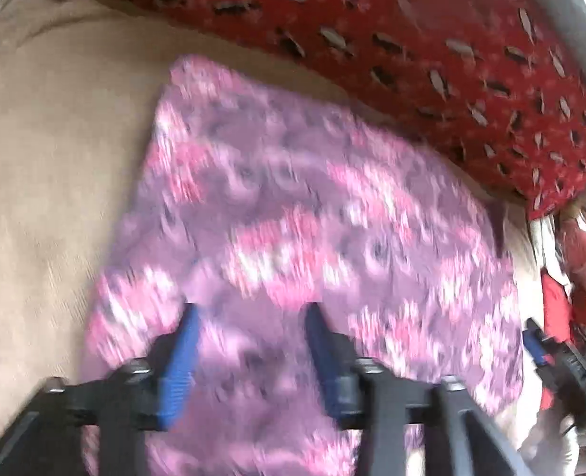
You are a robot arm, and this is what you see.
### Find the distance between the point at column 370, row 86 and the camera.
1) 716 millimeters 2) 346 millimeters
2)

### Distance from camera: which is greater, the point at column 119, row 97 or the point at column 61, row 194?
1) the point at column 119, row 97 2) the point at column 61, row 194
1)

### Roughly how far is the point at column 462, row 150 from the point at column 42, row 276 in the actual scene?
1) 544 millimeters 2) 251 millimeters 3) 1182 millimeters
1)

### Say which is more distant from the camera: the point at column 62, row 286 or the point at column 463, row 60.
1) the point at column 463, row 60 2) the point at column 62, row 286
1)

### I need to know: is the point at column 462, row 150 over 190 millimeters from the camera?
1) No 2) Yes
2)

